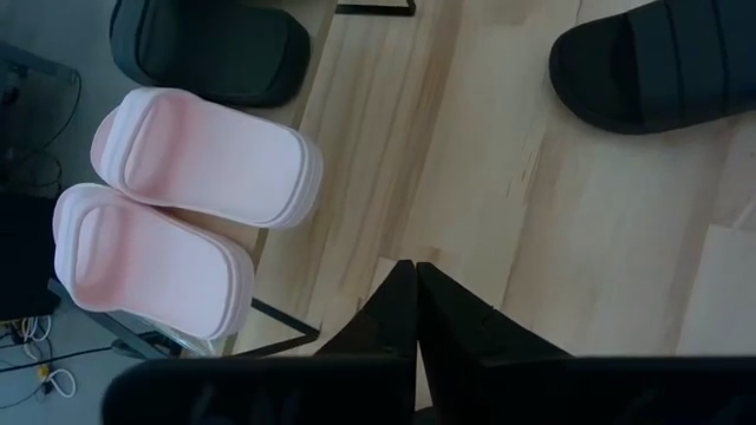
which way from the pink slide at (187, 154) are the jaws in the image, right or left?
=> right
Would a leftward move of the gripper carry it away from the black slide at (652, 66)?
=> yes
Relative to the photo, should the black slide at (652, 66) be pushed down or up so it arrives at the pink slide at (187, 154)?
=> down
